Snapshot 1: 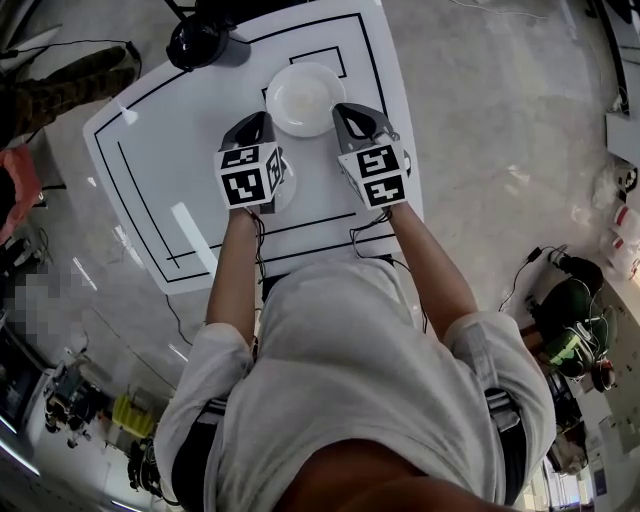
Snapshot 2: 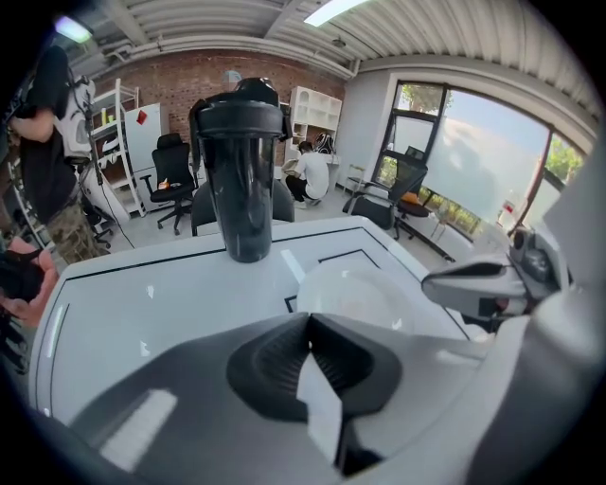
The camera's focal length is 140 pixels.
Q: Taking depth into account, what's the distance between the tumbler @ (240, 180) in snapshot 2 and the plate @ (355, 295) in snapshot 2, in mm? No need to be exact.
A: About 193mm
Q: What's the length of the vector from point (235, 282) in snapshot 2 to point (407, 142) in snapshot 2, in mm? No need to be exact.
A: About 3220mm
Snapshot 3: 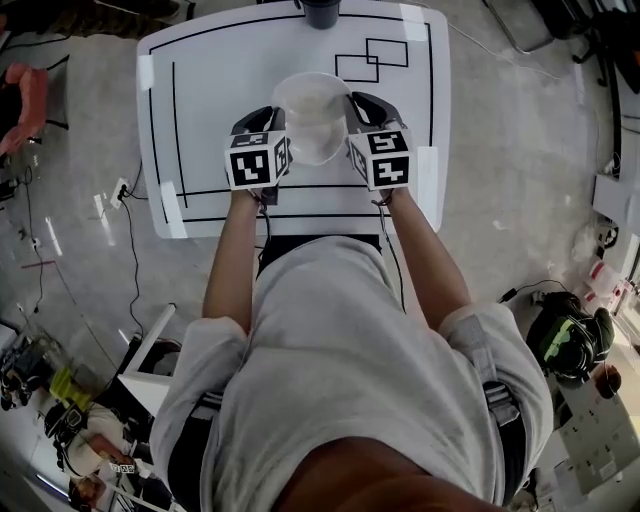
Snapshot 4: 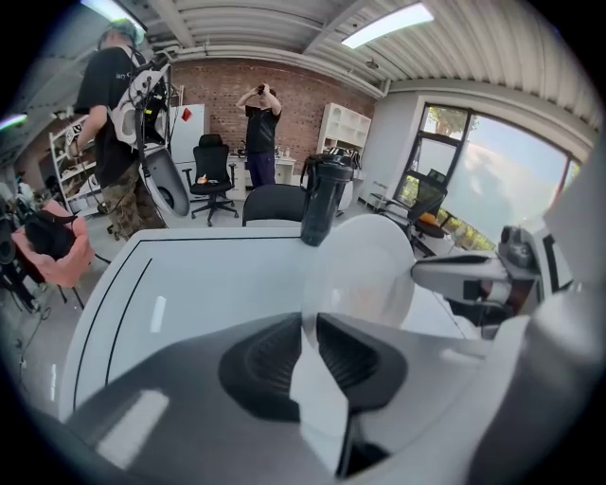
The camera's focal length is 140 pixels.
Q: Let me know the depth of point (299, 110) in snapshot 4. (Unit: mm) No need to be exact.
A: About 2099mm
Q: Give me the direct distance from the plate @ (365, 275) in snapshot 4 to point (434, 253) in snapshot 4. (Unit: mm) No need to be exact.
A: About 2695mm
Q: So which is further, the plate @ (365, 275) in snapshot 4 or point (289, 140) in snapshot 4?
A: Point (289, 140) in snapshot 4
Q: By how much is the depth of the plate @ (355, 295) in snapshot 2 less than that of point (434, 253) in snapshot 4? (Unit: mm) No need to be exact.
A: 1712mm
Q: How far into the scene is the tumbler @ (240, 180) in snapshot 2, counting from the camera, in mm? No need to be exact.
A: About 121mm
